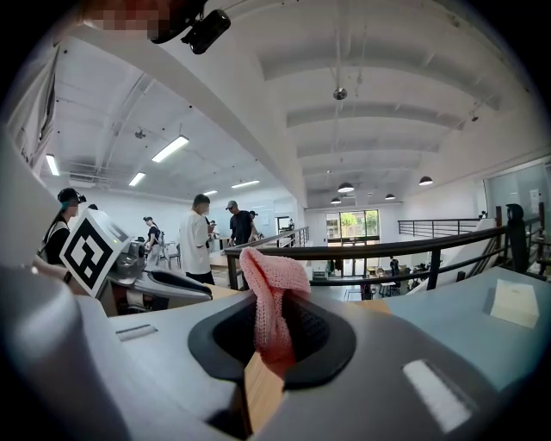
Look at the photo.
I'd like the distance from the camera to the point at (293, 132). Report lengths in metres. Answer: Maybe 3.29 meters.
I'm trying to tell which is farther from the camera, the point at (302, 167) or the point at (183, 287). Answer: It's the point at (302, 167).
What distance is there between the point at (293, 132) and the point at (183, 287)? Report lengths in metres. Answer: ~4.22 meters
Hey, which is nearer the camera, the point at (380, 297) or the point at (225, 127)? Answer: The point at (225, 127) is closest.
